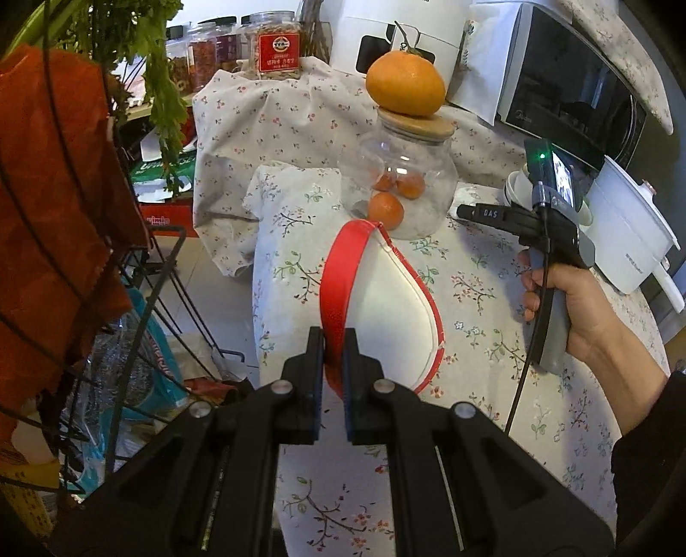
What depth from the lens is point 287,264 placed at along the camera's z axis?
0.816 ft

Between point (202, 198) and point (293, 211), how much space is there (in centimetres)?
27.3

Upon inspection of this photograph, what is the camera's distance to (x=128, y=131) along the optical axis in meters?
0.492

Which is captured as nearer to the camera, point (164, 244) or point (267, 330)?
point (267, 330)

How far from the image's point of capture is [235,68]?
423mm

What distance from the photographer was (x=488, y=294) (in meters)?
0.247

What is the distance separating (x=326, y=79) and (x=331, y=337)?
0.436m

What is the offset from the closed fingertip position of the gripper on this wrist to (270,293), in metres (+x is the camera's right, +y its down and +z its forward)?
(-0.055, -0.014, 0.101)

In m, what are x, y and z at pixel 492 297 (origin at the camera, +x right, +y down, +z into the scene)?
(0.173, 0.029, 0.246)

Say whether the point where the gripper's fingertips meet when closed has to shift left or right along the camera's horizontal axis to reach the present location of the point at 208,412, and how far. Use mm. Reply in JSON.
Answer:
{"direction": "left", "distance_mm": 35}

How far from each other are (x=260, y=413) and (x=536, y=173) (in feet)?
0.914

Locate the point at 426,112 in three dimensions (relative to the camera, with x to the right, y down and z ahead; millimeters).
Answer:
(94, -156, 217)

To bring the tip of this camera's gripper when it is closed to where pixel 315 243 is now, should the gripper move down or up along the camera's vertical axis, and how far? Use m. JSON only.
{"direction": "up", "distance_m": 0.062}

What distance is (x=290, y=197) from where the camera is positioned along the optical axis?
12.29 inches

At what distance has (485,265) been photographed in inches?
10.78

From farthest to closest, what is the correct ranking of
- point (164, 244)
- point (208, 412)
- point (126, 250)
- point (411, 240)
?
point (164, 244), point (411, 240), point (126, 250), point (208, 412)

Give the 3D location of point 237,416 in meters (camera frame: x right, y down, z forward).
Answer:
(-0.029, 0.045, 0.069)

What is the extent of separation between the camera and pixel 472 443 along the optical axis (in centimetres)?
4.9

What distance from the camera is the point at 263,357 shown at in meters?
0.199

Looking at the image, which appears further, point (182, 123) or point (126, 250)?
point (182, 123)

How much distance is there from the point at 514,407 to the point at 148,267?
2.379 ft

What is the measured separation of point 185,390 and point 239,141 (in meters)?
0.400

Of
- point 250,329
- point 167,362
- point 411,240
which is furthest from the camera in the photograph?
point 250,329

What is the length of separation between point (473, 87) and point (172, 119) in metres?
0.505

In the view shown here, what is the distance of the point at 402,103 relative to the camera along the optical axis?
0.681ft

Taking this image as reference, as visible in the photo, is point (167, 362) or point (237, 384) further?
point (237, 384)

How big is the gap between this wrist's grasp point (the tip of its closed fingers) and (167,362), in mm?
118
